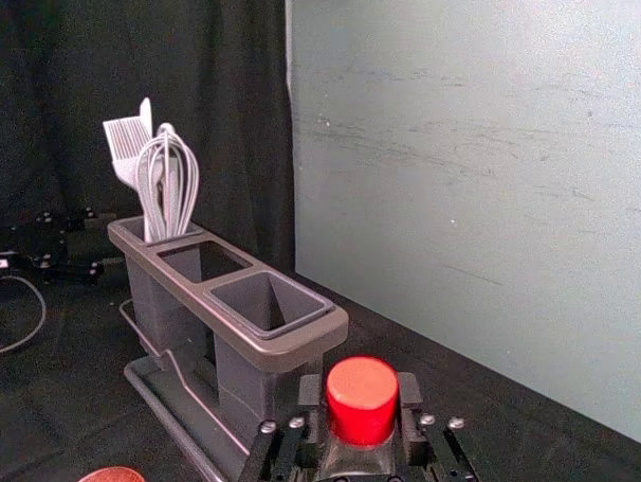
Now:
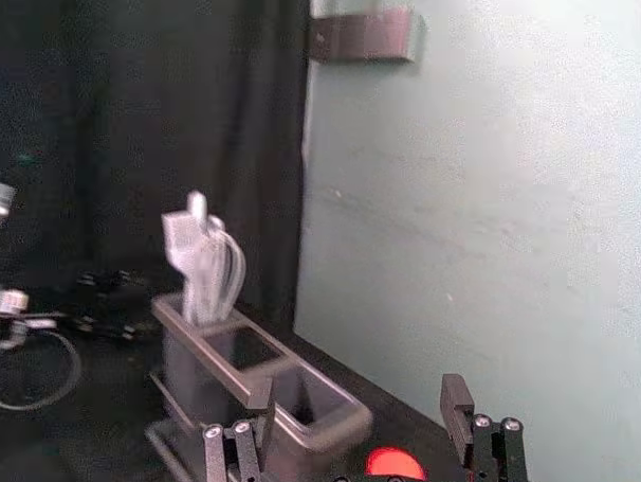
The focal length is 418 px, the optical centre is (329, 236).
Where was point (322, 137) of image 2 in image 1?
[304, 63]
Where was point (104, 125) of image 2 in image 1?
[62, 63]
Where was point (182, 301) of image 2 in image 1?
[143, 225]
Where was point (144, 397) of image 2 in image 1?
[123, 339]
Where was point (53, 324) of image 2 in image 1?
[7, 263]
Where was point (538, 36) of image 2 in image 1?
out of view
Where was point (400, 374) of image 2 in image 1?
[405, 308]
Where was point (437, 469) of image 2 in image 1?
[441, 389]
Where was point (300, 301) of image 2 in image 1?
[299, 244]
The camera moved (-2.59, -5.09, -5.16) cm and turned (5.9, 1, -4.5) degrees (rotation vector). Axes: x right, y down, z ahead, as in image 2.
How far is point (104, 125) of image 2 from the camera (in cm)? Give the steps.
Same point in image 1: (62, 63)
Lens distortion: small
Corrected for the turn = (62, 63) rotated by (-5.9, -1, 4.5) degrees = (75, 90)
Disparity in y = 90 − 125 = -35 px
Pixels from centre = 90 − 236 = -146 px
Depth = (focal length × move down − pixels from centre × move ahead) / disparity = (418 × (-5.09) − (-146) × (-5.16)) / (-35) = (-2127.62 − 753.36) / (-35) = -2880.98 / (-35) = 82.3 cm
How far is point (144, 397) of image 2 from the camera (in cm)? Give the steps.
Same point in image 1: (123, 339)
Lens distortion: small
Corrected for the turn = (123, 339) rotated by (-5.9, -1, 4.5) degrees = (98, 369)
Disparity in x = 98 − 144 = -46 px
Pixels from centre = 98 − 329 = -231 px
Depth = (focal length × move right − pixels from centre × move ahead) / disparity = (418 × (-2.59) − (-231) × (-5.16)) / (-46) = (-1082.62 − 1191.96) / (-46) = -2274.58 / (-46) = 49.4 cm
